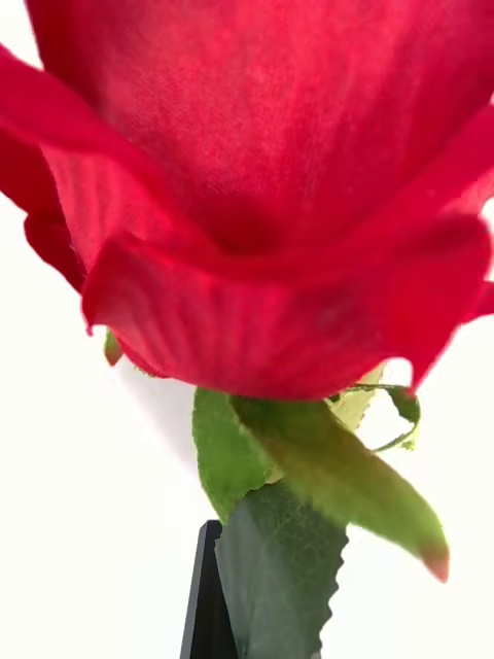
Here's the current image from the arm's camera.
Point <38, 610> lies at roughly 14 cm from the camera.
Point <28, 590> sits 14 cm from the camera.
